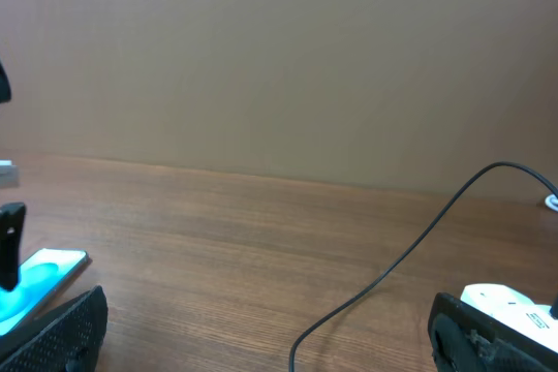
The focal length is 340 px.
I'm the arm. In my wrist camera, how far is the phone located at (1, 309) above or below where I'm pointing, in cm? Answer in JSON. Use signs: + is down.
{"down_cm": 17.6}
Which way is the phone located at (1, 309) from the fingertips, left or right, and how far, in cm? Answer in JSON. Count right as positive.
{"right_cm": -26.5}
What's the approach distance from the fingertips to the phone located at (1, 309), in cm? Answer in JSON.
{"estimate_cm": 17.3}
